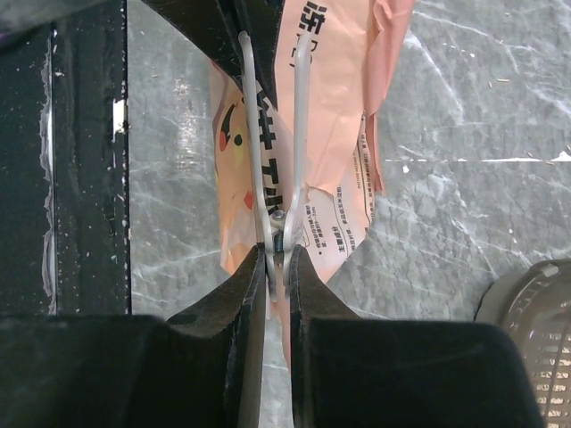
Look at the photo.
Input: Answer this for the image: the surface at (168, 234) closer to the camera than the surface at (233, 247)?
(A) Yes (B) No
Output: (B)
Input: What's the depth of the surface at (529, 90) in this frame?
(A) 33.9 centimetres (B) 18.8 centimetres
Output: (A)
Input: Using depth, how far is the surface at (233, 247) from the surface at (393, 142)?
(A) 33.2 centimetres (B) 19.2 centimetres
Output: (B)
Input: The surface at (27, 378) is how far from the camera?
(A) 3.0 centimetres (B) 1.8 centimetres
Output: (A)
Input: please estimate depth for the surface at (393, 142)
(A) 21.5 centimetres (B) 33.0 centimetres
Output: (B)
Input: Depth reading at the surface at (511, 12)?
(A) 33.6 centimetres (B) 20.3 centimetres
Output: (A)
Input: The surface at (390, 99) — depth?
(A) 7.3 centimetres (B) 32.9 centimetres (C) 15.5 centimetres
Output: (B)
